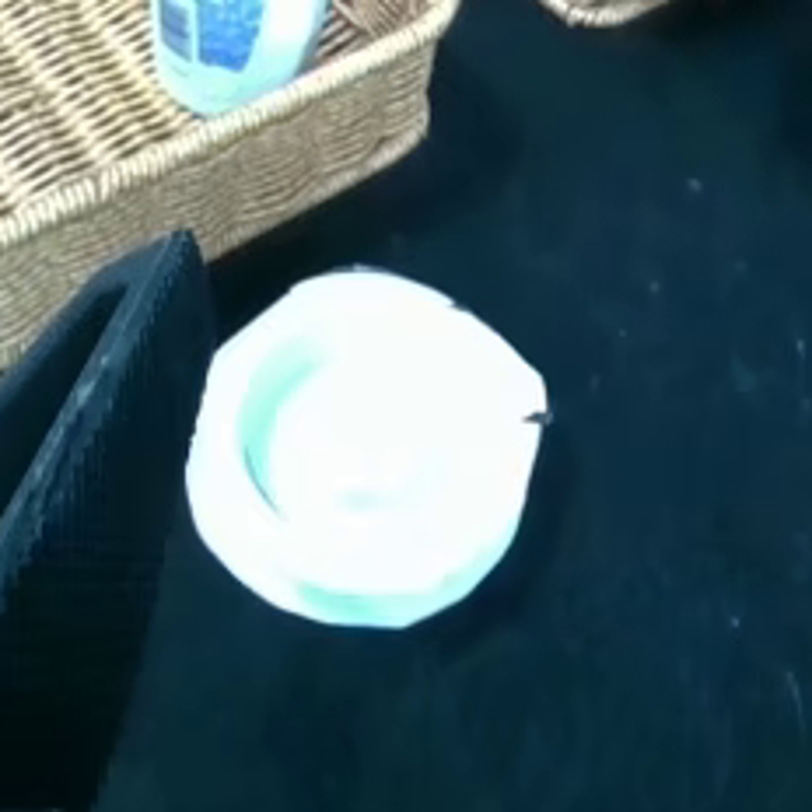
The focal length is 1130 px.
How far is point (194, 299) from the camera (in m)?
0.115
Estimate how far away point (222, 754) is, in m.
0.305
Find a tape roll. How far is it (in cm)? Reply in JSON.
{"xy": [369, 442], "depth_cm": 34.0}
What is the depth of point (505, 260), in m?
0.406
